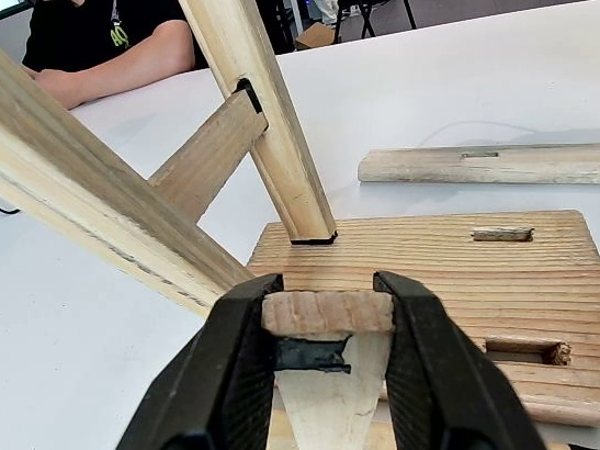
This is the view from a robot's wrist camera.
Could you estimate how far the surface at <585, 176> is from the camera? Maybe 25.0 cm.
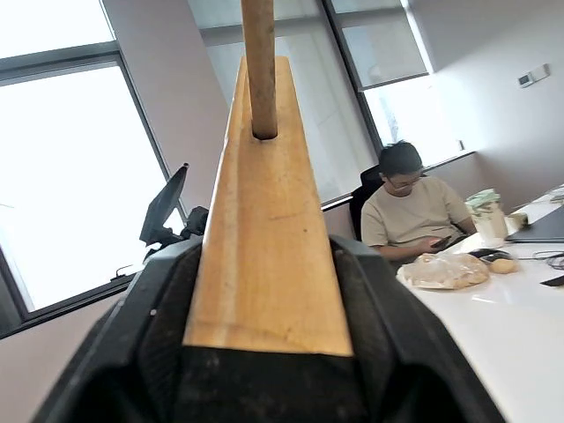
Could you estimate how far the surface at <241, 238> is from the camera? Maybe 8.2 cm.
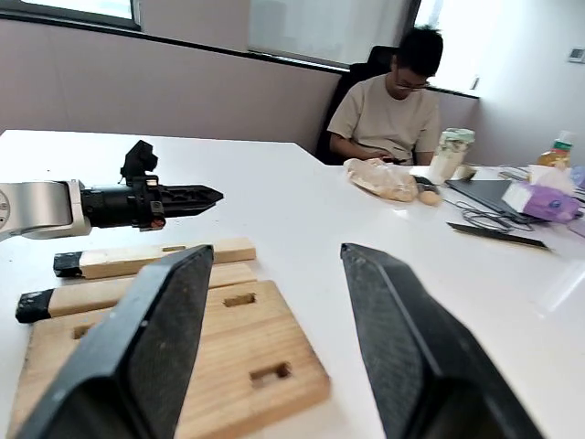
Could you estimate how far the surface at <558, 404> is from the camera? Maybe 28.5 cm.
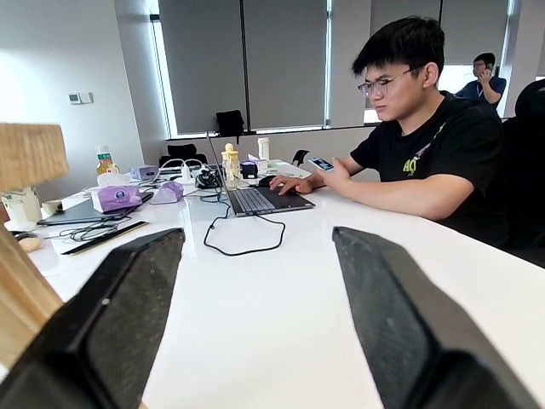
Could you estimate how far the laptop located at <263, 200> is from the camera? Maybe 82.5 cm.
